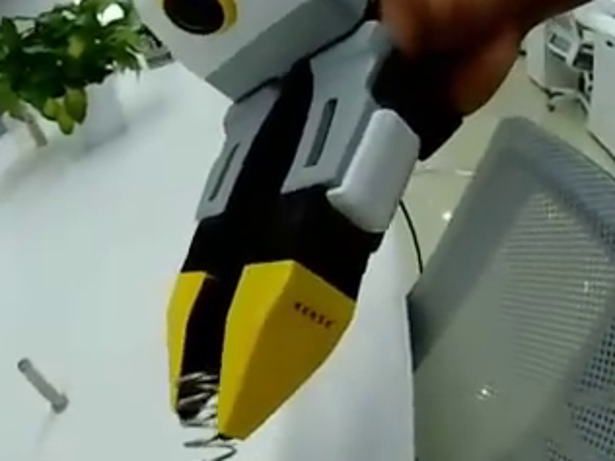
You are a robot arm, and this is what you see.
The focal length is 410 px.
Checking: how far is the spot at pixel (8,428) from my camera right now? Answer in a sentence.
The spot at pixel (8,428) appears at a camera distance of 9.6 in.

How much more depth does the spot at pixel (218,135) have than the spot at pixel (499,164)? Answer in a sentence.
The distance from the camera to the spot at pixel (218,135) minus the distance to the spot at pixel (499,164) comes out to 15.9 in.

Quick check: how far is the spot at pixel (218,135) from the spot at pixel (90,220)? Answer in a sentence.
The spot at pixel (218,135) and the spot at pixel (90,220) are 10.0 in apart.

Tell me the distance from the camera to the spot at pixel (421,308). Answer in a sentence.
From the viewpoint of this photo, the spot at pixel (421,308) is 12.6 in away.

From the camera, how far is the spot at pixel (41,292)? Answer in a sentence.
The spot at pixel (41,292) has a depth from the camera of 15.1 in.

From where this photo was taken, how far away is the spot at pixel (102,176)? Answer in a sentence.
The camera sees the spot at pixel (102,176) at a depth of 23.8 in.

